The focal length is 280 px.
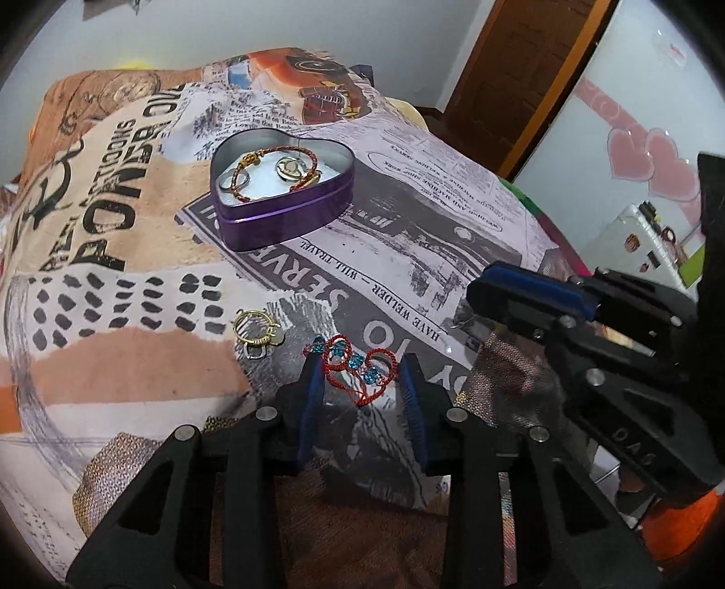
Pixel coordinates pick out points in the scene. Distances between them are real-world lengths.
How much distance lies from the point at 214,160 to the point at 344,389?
16.1 cm

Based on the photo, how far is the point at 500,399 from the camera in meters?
0.123

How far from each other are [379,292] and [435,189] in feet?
0.400

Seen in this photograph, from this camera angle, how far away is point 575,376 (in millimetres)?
64

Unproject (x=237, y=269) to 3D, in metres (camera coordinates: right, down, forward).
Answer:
(-0.070, -0.013, 0.144)

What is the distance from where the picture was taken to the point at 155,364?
8.7cm

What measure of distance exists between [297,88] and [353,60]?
124.7cm

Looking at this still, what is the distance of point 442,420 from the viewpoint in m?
0.074

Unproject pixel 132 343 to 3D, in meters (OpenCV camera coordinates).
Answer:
(-0.099, 0.022, 0.088)

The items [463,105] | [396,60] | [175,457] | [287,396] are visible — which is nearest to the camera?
[175,457]

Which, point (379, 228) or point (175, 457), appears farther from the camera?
point (379, 228)

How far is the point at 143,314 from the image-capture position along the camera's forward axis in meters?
0.102

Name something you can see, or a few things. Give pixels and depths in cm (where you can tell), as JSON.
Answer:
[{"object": "purple heart tin", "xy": [290, 217], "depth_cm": 15.1}, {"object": "newspaper-print cloth", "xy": [408, 217], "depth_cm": 18.9}, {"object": "wooden door", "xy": [520, 68]}]

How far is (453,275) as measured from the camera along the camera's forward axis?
6.52 inches

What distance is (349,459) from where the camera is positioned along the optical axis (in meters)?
0.097

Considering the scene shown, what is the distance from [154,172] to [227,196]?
0.268ft

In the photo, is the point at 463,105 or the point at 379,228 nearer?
the point at 379,228

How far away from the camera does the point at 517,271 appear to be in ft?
0.378
